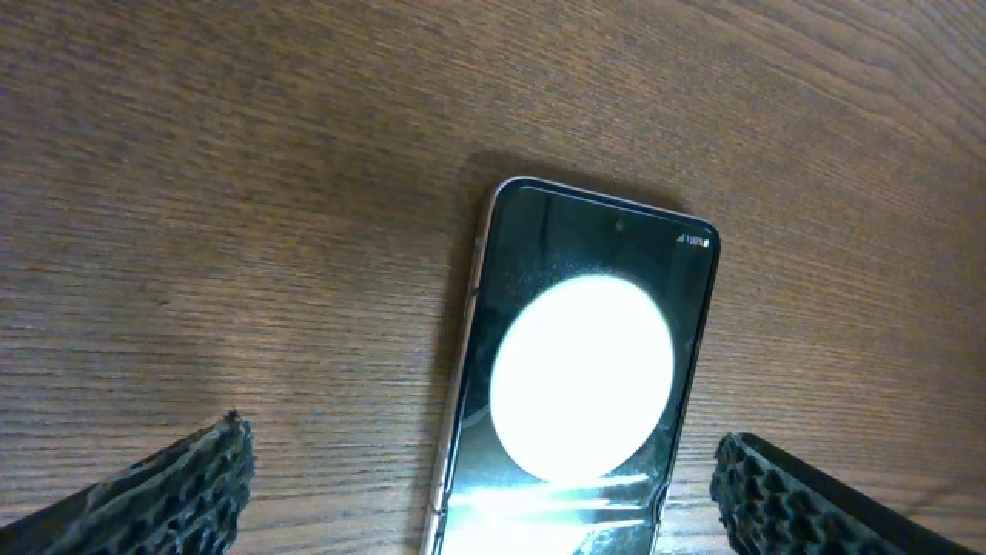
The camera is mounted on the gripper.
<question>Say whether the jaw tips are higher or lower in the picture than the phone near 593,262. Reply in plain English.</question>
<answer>In the picture, the jaw tips appear lower than the phone near 593,262.</answer>
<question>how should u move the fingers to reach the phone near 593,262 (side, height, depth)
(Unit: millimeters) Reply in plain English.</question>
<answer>Along the gripper's own axes, the phone near 593,262 is offset from the fingertips by 26 mm to the right, 20 mm up and 45 mm forward.</answer>
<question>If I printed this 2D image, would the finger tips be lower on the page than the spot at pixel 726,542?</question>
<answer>No.</answer>
